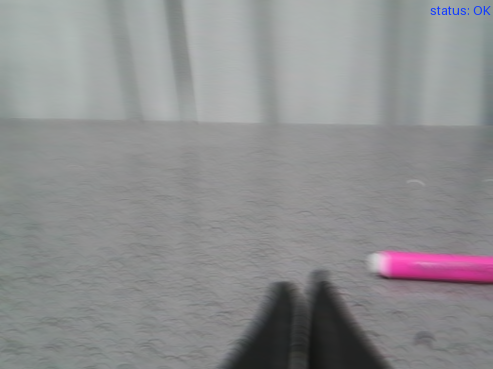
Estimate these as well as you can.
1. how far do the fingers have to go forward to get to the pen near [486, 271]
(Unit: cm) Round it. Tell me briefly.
Close to 14 cm.
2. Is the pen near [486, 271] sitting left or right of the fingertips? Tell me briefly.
Right, as far as I can tell.
